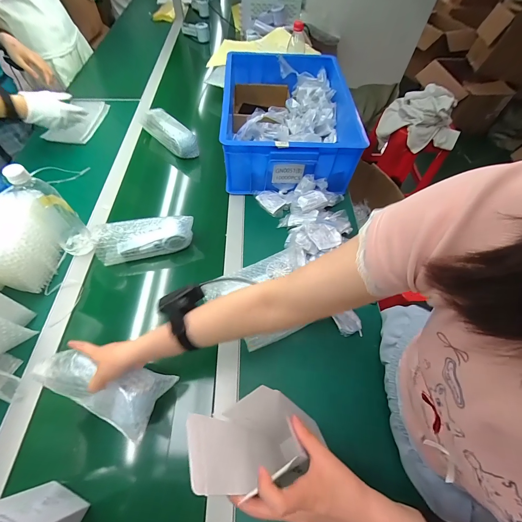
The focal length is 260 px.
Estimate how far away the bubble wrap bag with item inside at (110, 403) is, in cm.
40.9
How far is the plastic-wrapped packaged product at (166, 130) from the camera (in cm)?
80.9
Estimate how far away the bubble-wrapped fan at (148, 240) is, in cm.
60.2
